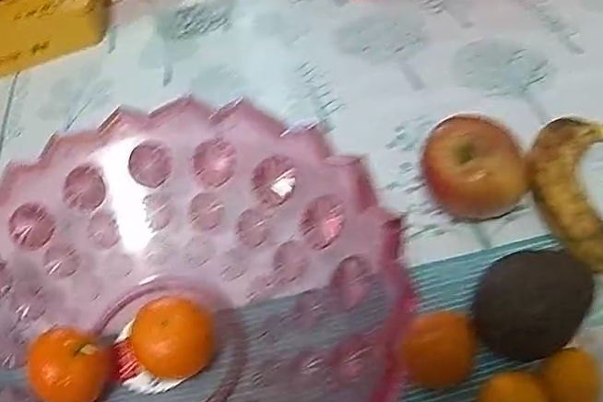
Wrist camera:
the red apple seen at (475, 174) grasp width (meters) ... 0.062
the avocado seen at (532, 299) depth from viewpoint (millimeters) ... 262
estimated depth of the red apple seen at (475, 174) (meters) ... 0.316
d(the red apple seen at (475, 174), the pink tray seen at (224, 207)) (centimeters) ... 15.0
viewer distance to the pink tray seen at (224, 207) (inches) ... 13.4
